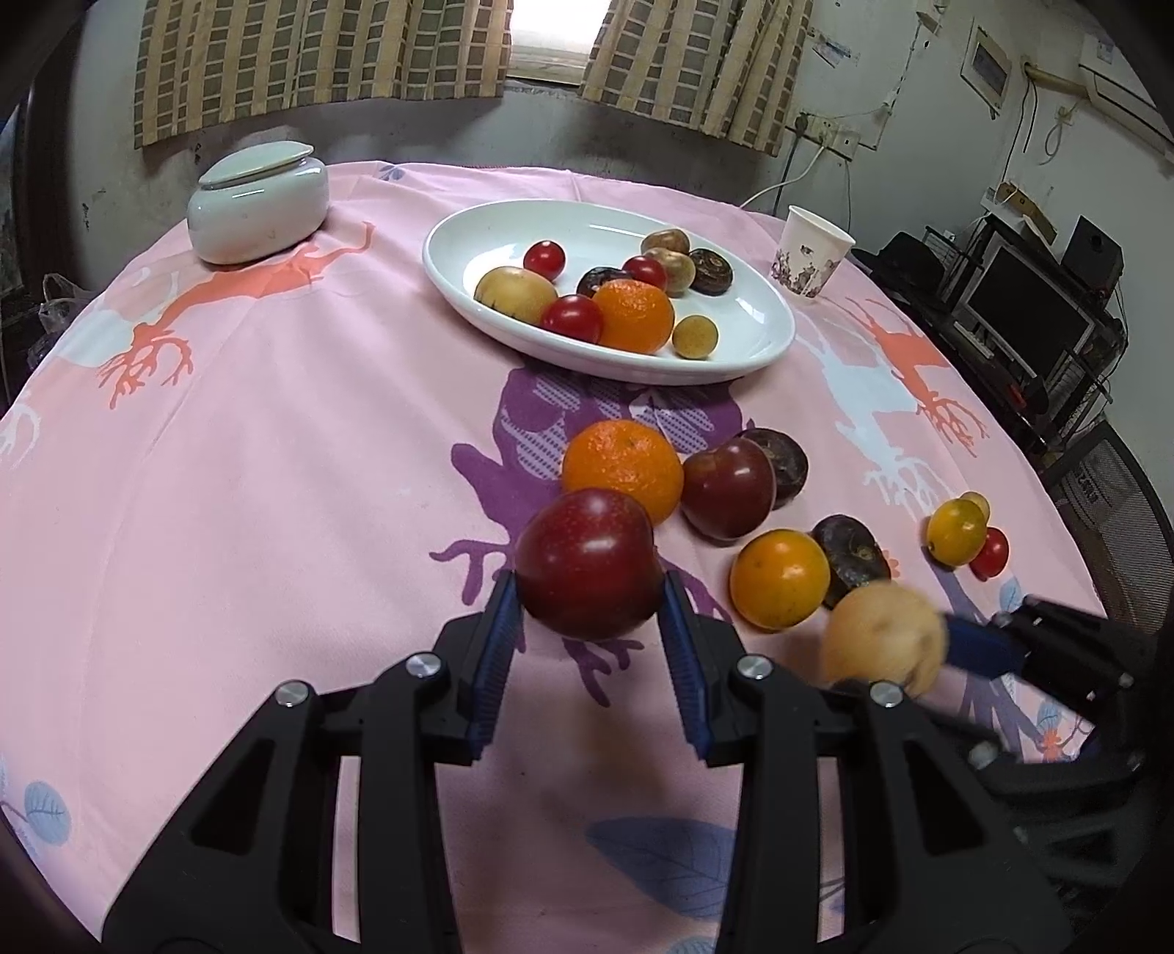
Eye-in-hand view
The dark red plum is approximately 3.6 cm in width.
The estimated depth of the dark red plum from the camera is 10.3 cm.
